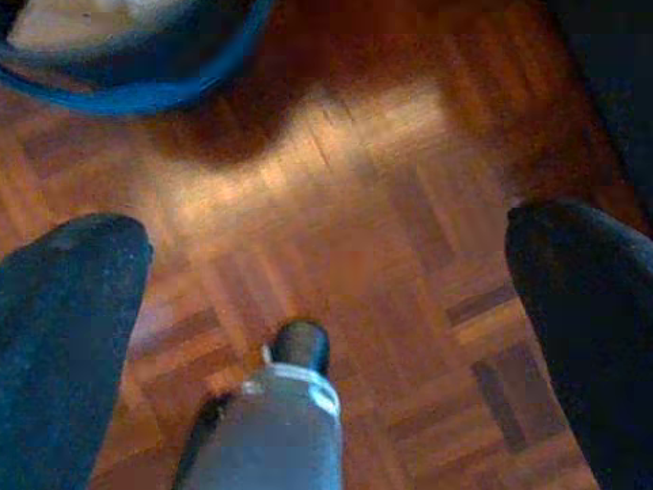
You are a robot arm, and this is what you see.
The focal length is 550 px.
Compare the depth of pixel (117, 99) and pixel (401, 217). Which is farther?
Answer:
Pixel (401, 217).
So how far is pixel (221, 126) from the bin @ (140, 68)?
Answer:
Approximately 9.1 inches.
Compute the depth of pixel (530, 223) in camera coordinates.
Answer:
Approximately 3.7 inches.
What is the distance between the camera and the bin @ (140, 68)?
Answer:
Approximately 15.9 inches.
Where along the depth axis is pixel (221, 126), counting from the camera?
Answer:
Approximately 24.9 inches.
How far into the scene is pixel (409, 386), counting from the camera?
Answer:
Approximately 25.6 inches.
